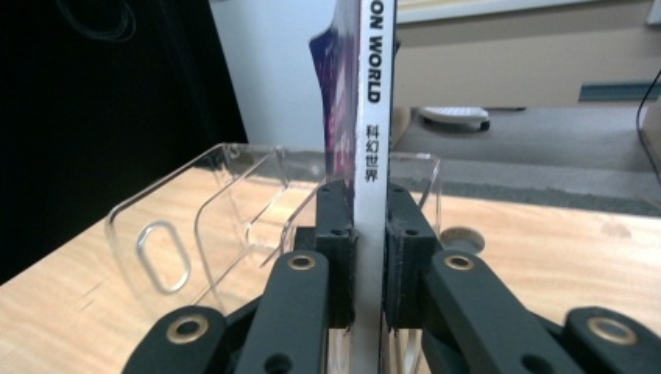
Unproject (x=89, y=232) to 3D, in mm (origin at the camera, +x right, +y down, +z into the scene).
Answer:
(-381, 74, 534)

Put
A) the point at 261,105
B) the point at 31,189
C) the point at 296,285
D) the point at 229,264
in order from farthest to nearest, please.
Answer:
the point at 261,105, the point at 31,189, the point at 229,264, the point at 296,285

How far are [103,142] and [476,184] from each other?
1.571 metres

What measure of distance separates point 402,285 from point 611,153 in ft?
6.088

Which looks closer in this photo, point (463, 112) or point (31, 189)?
point (31, 189)

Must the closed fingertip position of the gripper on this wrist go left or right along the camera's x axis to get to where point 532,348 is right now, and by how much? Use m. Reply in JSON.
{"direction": "right", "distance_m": 0.021}

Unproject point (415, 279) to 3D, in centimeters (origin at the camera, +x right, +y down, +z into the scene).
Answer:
(2.0, 2.2, 7.9)

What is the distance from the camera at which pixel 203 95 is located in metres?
1.575

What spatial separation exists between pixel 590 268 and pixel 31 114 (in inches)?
61.58

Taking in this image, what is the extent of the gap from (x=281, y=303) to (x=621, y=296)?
35.6 cm

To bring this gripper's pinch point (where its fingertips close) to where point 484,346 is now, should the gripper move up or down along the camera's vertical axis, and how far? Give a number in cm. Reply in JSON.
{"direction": "down", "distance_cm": 1.7}

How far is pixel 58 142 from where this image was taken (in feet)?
4.083

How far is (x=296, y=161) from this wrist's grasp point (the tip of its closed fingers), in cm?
24.4

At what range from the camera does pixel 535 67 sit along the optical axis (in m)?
1.190

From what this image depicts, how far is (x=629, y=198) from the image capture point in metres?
1.228

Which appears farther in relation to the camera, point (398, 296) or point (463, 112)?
point (463, 112)

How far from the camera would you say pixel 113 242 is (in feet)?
0.930

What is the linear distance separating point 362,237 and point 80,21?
1623mm

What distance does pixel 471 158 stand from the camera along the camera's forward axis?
1.641 metres

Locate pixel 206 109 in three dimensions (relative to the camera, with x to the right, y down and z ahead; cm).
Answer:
(-58.2, -36.3, 159.7)

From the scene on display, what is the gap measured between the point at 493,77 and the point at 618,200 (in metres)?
0.640

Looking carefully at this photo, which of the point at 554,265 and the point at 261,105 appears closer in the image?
the point at 554,265

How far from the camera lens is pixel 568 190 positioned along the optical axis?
51.98 inches

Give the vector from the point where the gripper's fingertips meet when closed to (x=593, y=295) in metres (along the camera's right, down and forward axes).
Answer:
(0.223, 0.089, 0.183)

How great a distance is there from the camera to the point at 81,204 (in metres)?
1.347

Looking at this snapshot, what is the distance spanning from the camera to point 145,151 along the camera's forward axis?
1546 mm

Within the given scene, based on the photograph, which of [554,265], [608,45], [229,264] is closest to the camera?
[554,265]
